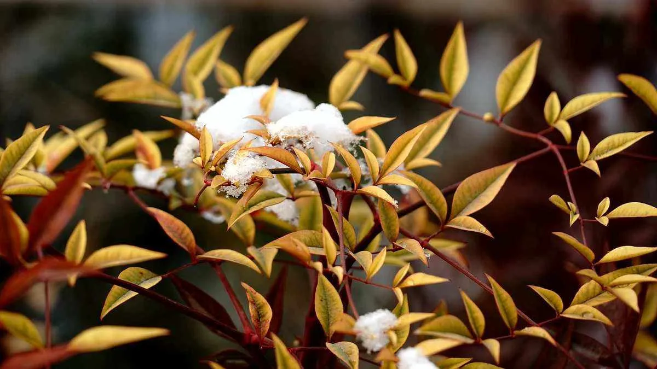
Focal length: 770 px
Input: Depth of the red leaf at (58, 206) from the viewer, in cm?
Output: 28.4 centimetres
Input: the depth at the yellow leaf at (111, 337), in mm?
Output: 266 millimetres
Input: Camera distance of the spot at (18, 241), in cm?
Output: 28.4 centimetres
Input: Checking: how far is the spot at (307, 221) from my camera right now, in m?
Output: 0.412 metres
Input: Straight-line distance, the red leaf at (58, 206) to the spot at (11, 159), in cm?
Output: 6.9 centimetres
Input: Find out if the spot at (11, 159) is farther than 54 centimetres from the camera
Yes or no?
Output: no
